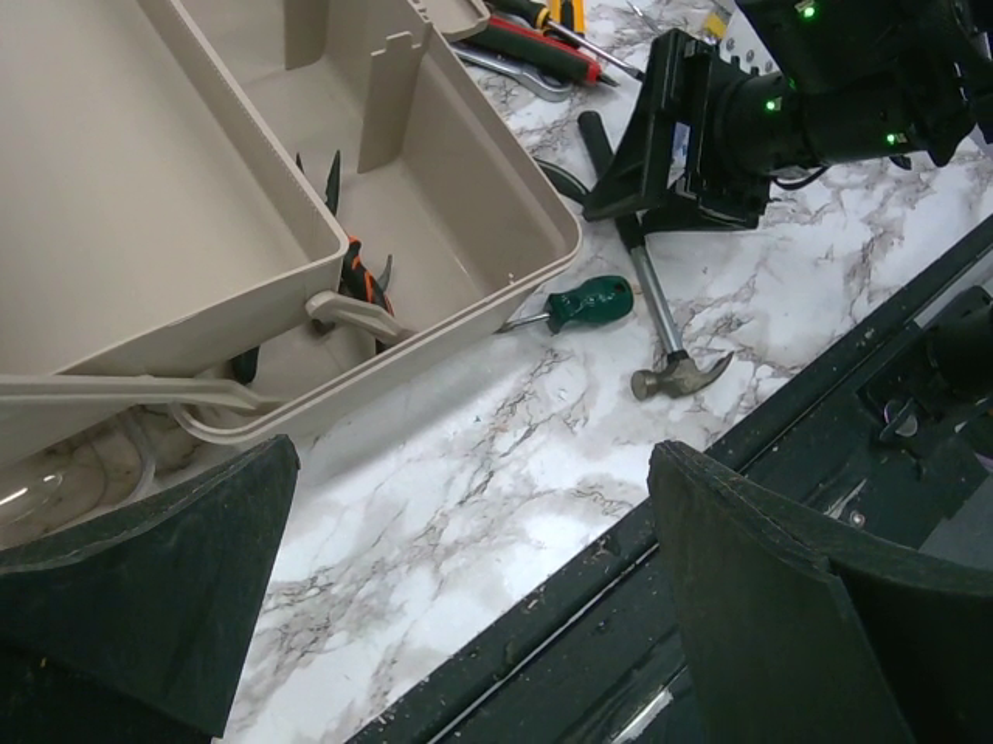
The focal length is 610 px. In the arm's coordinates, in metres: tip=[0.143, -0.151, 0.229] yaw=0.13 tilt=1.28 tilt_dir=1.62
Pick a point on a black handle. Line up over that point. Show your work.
Black handle: at (591, 124)
Where the gripper would land: (394, 556)
Error right in the picture ≈ 0.136 m
Error up in the picture ≈ 0.341 m
Picture right, in the arm's axes = (cos(yaw), sin(yaw)) = (cos(0.13), sin(0.13)) = (0.992, 0.130)
Picture up, in the arm's axes = (-sin(yaw), cos(yaw)) = (-0.130, 0.992)
Move = error right × picture right + error up × picture up = 0.136 × (0.992, 0.130) + 0.341 × (-0.130, 0.992) = (0.091, 0.356) m
New position = tip + move = (0.143, -0.151) + (0.091, 0.356) = (0.234, 0.205) m
Distance to move = √(0.091² + 0.356²) = 0.367 m
Lined up before the move (within 0.02 m)? 0.367 ≥ 0.02, so no
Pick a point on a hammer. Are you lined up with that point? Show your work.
Hammer: at (680, 378)
Where the gripper would land: (394, 556)
Error right in the picture ≈ 0.196 m
Error up in the picture ≈ 0.129 m
Picture right, in the arm's axes = (cos(yaw), sin(yaw)) = (cos(0.13), sin(0.13)) = (0.992, 0.130)
Picture up, in the arm's axes = (-sin(yaw), cos(yaw)) = (-0.130, 0.992)
Move = error right × picture right + error up × picture up = 0.196 × (0.992, 0.130) + 0.129 × (-0.130, 0.992) = (0.178, 0.153) m
New position = tip + move = (0.143, -0.151) + (0.178, 0.153) = (0.321, 0.002) m
Distance to move = √(0.178² + 0.153²) = 0.235 m
Lined up (within 0.02 m)? 0.235 ≥ 0.02, so no
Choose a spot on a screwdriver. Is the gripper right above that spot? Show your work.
Screwdriver: at (601, 301)
Where the gripper would land: (394, 556)
Error right in the picture ≈ 0.124 m
Error up in the picture ≈ 0.165 m
Picture right, in the arm's axes = (cos(yaw), sin(yaw)) = (cos(0.13), sin(0.13)) = (0.992, 0.130)
Picture up, in the arm's axes = (-sin(yaw), cos(yaw)) = (-0.130, 0.992)
Move = error right × picture right + error up × picture up = 0.124 × (0.992, 0.130) + 0.165 × (-0.130, 0.992) = (0.102, 0.180) m
New position = tip + move = (0.143, -0.151) + (0.102, 0.180) = (0.245, 0.029) m
Distance to move = √(0.102² + 0.180²) = 0.207 m
Lined up (within 0.02 m)? 0.207 ≥ 0.02, so no
